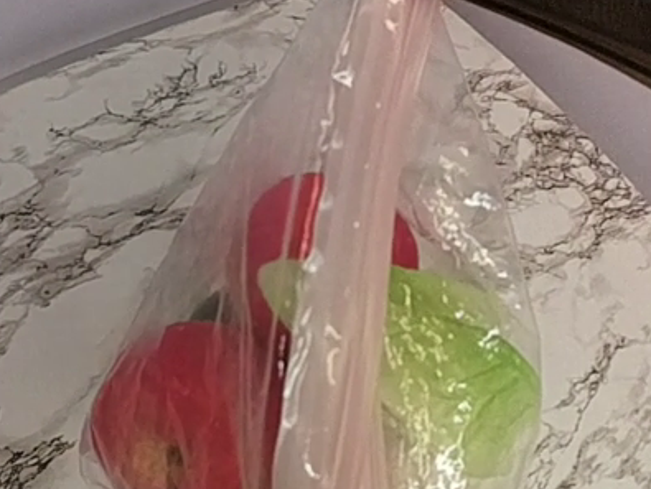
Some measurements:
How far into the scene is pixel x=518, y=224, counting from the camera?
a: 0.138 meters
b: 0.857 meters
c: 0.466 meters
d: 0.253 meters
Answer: c
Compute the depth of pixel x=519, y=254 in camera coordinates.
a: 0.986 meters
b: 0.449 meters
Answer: b
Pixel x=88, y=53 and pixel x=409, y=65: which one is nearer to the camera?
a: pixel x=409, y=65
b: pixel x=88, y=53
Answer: a
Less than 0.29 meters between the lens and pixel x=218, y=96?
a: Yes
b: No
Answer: b
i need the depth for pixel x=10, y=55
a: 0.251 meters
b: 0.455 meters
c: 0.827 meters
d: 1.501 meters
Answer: b
